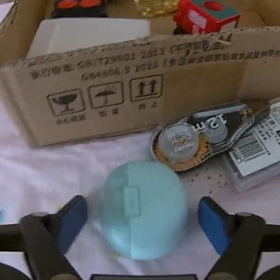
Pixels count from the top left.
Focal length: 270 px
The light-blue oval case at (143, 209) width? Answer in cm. approx. 4.9 cm
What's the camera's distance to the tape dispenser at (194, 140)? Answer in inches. approx. 6.7 in
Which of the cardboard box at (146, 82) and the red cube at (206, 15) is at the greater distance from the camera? the red cube
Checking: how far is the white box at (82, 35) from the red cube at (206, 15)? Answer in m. approx. 0.091 m
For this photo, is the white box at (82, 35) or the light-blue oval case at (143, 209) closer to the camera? the light-blue oval case
